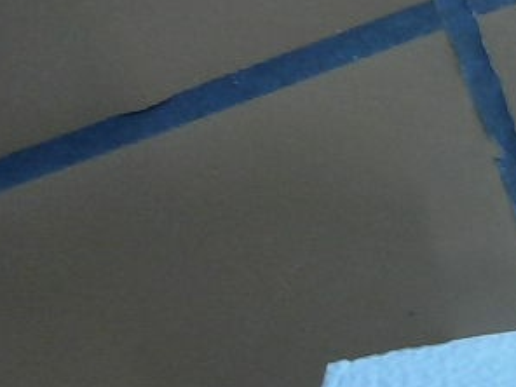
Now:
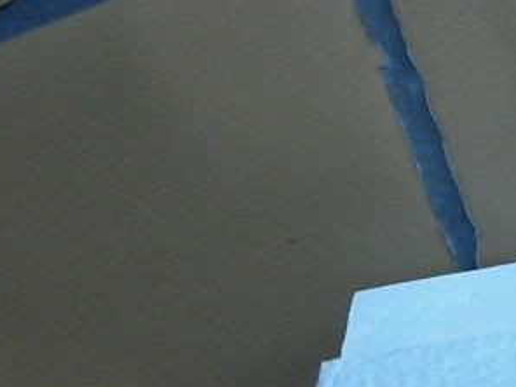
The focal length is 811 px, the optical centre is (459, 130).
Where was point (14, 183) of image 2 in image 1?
[169, 259]
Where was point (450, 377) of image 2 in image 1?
moved
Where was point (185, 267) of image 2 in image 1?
[319, 336]
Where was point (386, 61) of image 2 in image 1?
[500, 153]
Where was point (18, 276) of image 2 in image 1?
[168, 343]
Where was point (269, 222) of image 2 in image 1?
[395, 296]
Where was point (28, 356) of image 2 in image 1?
out of view
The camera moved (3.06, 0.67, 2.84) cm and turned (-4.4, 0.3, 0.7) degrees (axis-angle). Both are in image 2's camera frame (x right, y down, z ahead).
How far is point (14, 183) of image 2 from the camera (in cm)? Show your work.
Same point in image 1: (169, 259)
Lens distortion: small
Without the rotation = (169, 259) rotated by (4.4, -0.3, -0.7) degrees = (168, 199)
Shift in x = 168 - 14 = 154 px
Pixels from centre = 168 - 459 = -291 px
Depth = (focal length * move right - pixels from centre * move ahead) / shift = (811 * 3.06 - (-291) * 2.84) / 154 = (2481.66 - (-826.44)) / 154 = 3308.1 / 154 = 21.5 cm
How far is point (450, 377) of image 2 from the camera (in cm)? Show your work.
Same point in image 1: it moved, so can't triangulate
Depth by eye: about 14.0 cm
